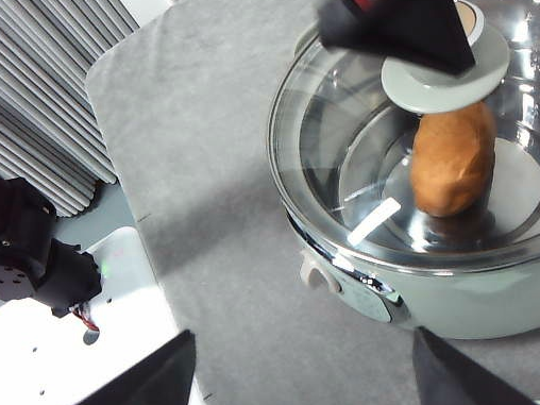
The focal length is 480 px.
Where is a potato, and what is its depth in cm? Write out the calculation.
Position in the image: (453, 155)
Opposite edges: (413, 155), (492, 162)
Size in the image = √((492 - 413)² + (162 - 155)²) = 79 px
Real size ≈ 5.4 cm
Distance from the camera = focal length · real size / size in the image = 480 · 5.4 / 79 = 32.8 cm
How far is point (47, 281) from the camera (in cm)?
45.8
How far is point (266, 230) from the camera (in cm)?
47.1
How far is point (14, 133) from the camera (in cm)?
133.2
